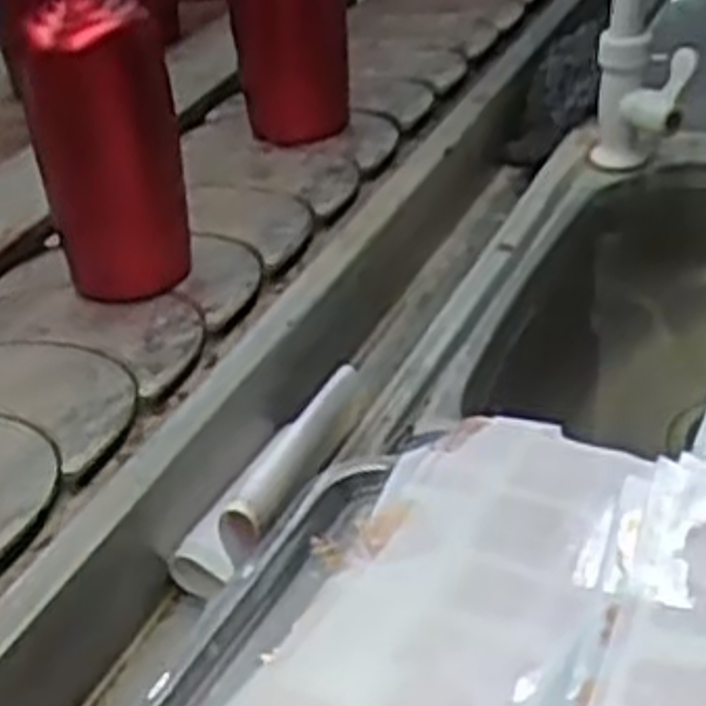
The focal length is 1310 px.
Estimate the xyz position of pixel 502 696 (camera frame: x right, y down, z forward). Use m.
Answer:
(0.060, 0.137, 0.514)

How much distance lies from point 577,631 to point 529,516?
7.7cm

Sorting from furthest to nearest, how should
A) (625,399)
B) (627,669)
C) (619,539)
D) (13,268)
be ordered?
1. (625,399)
2. (13,268)
3. (619,539)
4. (627,669)

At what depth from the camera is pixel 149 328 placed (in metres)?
0.767

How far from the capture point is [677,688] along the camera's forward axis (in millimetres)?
508

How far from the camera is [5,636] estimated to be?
52.6cm

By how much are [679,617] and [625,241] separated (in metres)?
0.456

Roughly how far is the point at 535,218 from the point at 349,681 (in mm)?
465

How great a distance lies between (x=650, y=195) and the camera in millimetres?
937

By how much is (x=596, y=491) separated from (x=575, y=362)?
416mm

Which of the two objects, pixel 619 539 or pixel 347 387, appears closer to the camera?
pixel 619 539

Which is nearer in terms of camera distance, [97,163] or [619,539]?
[619,539]

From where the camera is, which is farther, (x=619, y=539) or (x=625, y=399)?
(x=625, y=399)

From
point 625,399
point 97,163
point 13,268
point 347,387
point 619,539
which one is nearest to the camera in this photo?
point 619,539

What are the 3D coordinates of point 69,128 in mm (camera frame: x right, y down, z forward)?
(-162, -128, 764)

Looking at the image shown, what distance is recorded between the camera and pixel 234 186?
3.018 feet

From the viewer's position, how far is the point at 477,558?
0.590 m

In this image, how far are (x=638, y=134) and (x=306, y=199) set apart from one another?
23.9 centimetres

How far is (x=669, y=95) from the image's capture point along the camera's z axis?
3.035 feet

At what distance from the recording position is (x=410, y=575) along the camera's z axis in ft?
1.916

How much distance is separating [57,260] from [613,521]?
16.82 inches

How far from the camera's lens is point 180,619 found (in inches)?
24.90

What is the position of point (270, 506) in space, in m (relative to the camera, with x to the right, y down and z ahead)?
(-0.039, 0.073, 0.616)
